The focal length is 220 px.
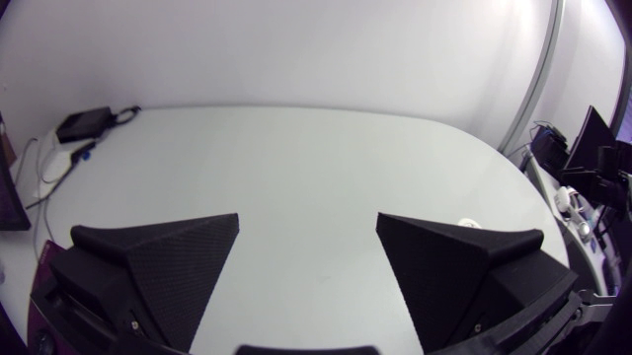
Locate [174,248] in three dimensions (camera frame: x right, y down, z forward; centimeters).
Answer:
(-4.1, 2.7, 5.7)

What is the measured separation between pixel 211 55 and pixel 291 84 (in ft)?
0.876

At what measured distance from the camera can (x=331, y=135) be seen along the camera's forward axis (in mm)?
635

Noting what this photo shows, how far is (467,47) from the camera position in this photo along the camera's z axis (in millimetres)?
631

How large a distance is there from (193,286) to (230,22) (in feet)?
2.102

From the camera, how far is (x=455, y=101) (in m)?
0.810

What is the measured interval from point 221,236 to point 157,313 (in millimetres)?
47

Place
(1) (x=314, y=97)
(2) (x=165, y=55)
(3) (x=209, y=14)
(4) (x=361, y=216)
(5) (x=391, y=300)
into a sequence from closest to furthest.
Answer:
(5) (x=391, y=300) → (4) (x=361, y=216) → (3) (x=209, y=14) → (2) (x=165, y=55) → (1) (x=314, y=97)

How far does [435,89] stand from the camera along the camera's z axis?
75.8 cm

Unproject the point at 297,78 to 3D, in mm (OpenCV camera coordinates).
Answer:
(-24, -256, 671)

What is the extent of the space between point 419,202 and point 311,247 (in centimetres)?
28.3

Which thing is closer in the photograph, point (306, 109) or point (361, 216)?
point (361, 216)

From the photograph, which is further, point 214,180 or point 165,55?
point 165,55

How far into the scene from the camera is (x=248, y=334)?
0.772ft

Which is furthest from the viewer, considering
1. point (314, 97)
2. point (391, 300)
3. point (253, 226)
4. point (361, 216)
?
point (314, 97)

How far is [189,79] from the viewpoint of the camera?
603mm

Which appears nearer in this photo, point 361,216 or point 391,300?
point 391,300

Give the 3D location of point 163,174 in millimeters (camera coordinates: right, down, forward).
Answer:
(-321, 31, 435)

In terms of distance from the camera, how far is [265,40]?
0.571 m

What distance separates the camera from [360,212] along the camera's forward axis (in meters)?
0.436

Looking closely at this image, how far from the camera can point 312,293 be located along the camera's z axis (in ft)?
0.984

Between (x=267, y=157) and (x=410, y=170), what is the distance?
37.7 centimetres

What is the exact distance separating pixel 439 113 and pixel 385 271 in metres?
0.793
